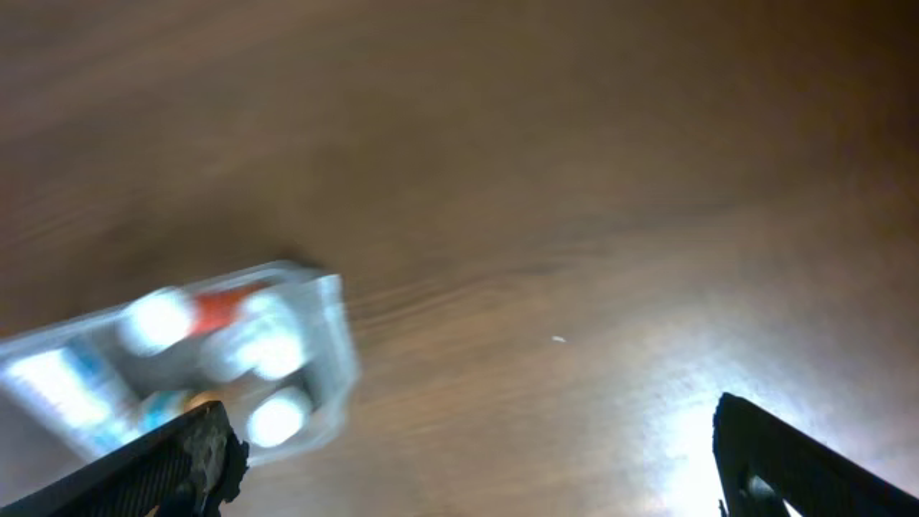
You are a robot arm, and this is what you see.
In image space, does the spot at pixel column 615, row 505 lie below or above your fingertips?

below

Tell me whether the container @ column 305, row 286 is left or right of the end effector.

left

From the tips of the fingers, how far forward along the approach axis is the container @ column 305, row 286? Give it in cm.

25.1 centimetres

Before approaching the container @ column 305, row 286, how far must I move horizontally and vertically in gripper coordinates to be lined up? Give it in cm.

12.0 centimetres to the left, 10.2 centimetres down

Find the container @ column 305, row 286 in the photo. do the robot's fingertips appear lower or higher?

lower

